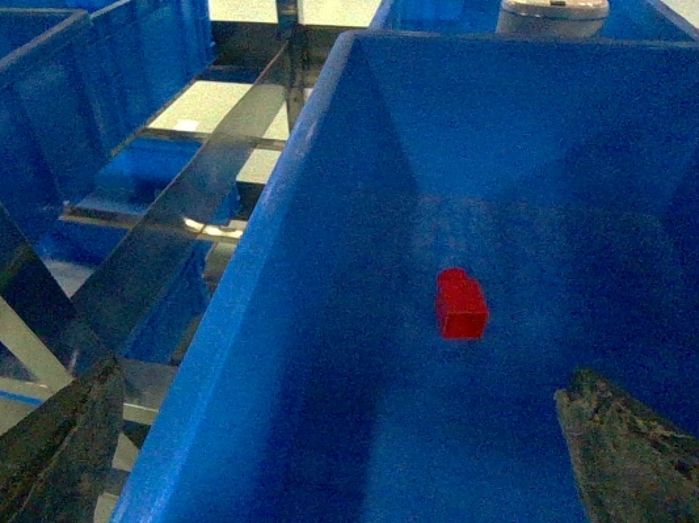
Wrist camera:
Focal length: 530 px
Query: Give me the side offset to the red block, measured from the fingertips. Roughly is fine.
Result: 5 inches right
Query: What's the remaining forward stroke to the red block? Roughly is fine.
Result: 10 inches
